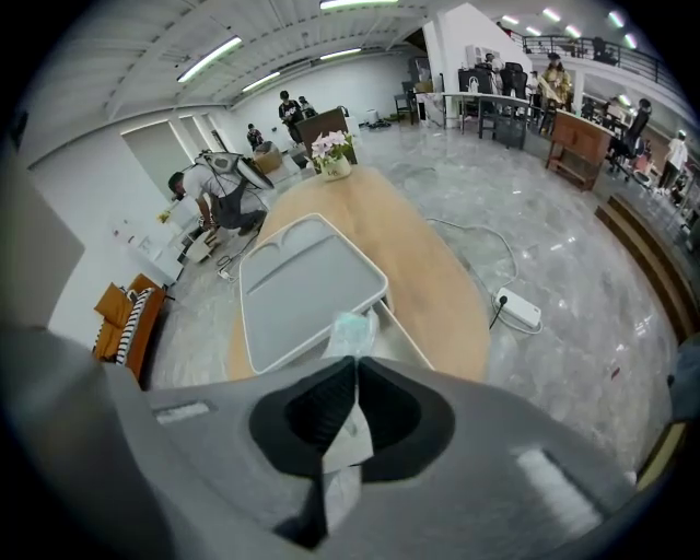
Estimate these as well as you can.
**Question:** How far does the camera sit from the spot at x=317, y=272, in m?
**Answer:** 0.238 metres.

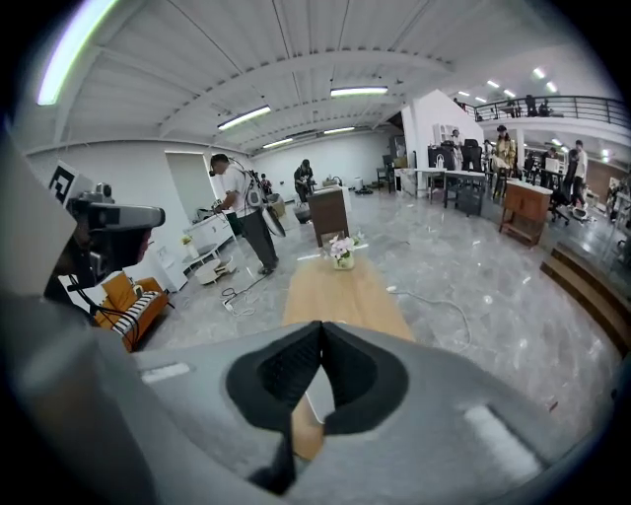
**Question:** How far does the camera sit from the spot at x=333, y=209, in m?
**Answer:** 1.983 metres.

